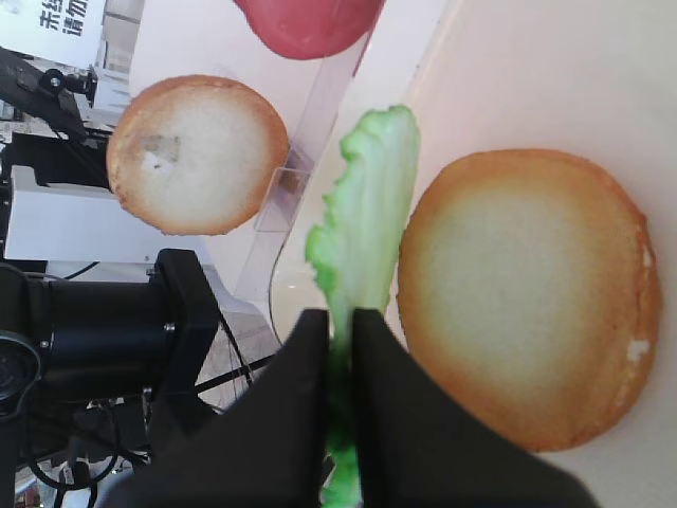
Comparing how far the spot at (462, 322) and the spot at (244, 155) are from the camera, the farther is the spot at (244, 155).
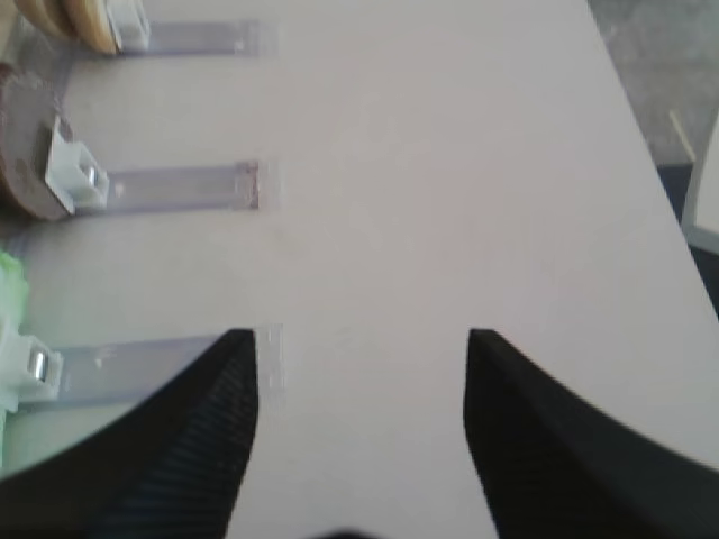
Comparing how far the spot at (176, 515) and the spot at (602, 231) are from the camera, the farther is the spot at (602, 231).
